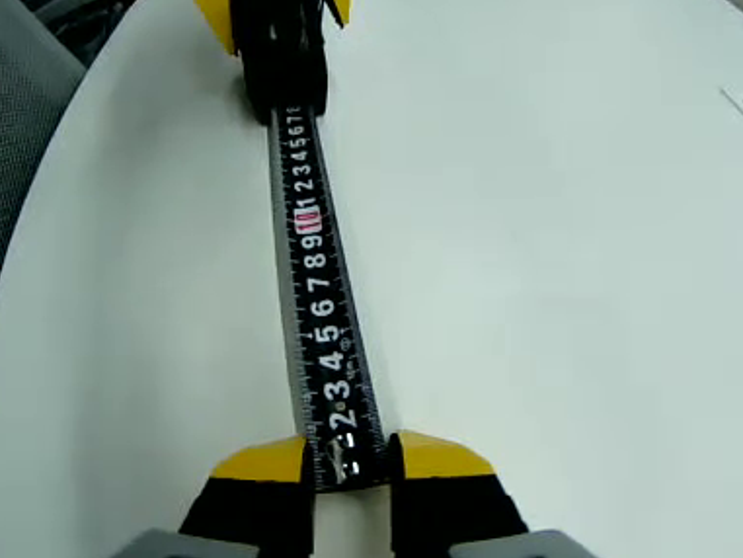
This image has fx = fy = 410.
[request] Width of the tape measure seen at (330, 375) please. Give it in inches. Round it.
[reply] 1 in
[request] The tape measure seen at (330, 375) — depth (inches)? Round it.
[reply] 5 in
